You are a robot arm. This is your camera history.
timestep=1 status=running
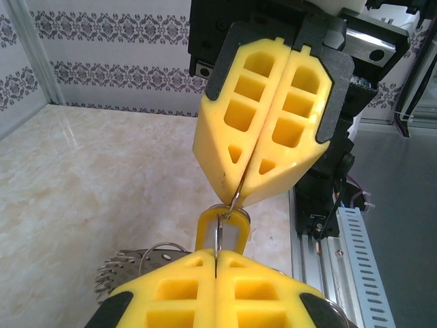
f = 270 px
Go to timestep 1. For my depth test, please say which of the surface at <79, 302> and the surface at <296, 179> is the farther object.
When the surface at <79, 302> and the surface at <296, 179> are compared by camera distance, the farther is the surface at <79, 302>.
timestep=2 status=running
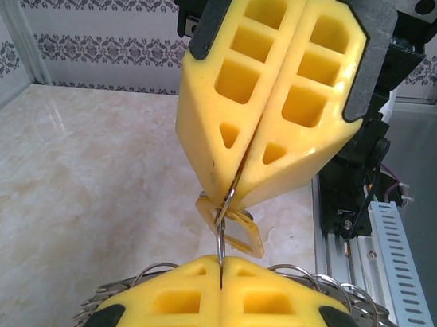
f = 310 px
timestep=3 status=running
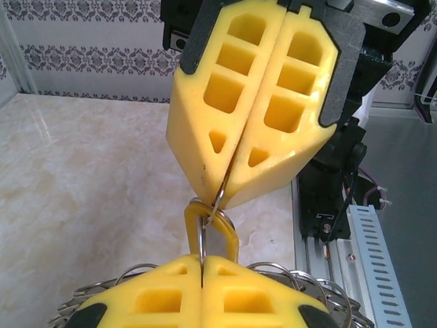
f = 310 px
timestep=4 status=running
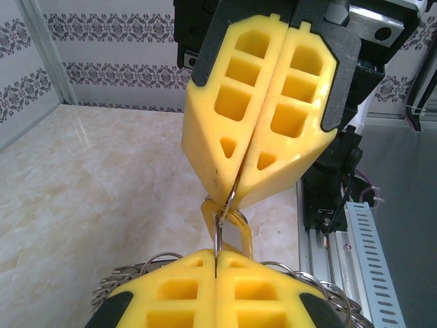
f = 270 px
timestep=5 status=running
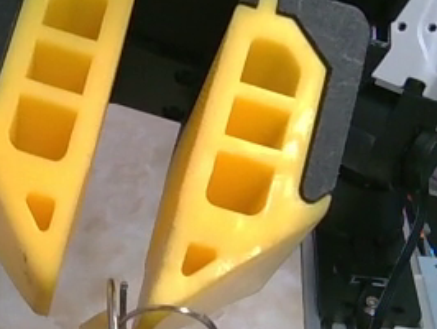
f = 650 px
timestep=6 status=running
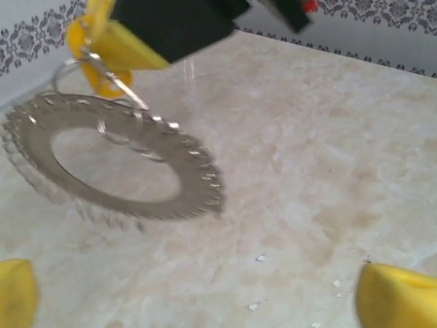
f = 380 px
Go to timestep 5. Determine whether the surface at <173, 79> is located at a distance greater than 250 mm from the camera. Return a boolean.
false
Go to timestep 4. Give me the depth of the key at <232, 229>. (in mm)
The distance between the lens and the key at <232, 229> is 100 mm.
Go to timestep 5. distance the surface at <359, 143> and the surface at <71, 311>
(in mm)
Measured in 3D, the distance from the surface at <359, 143> to the surface at <71, 311> is 238 mm.
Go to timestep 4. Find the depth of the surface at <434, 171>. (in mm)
The surface at <434, 171> sits 547 mm from the camera.
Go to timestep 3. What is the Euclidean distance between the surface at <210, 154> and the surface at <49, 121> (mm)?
A string stretched from the surface at <210, 154> to the surface at <49, 121> would measure 726 mm.
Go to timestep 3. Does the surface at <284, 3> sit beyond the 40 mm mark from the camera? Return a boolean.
true
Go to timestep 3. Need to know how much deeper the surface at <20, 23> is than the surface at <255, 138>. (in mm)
The distance from the camera to the surface at <20, 23> minus the distance to the surface at <255, 138> comes out to 653 mm.
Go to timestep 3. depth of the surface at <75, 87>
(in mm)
The surface at <75, 87> sits 844 mm from the camera.
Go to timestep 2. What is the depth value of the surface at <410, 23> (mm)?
The surface at <410, 23> has a depth from the camera of 113 mm.
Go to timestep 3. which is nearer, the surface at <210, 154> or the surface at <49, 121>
For the surface at <210, 154> versus the surface at <49, 121>, closer to the camera is the surface at <210, 154>.
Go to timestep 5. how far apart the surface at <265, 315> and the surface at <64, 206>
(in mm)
From the surface at <265, 315> to the surface at <64, 206> it is 398 mm.
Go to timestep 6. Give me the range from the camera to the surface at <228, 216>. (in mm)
Seen from the camera, the surface at <228, 216> lies at a depth of 431 mm.
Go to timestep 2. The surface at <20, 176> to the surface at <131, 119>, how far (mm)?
Measured in 3D, the distance from the surface at <20, 176> to the surface at <131, 119> is 238 mm.
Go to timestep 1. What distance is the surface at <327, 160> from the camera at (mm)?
From where the picture was taken, the surface at <327, 160> is about 417 mm away.
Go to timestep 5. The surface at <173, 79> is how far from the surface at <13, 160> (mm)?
The direct distance between the surface at <13, 160> and the surface at <173, 79> works out to 67 mm.
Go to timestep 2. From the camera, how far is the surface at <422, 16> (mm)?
From the lens, the surface at <422, 16> is about 110 mm away.
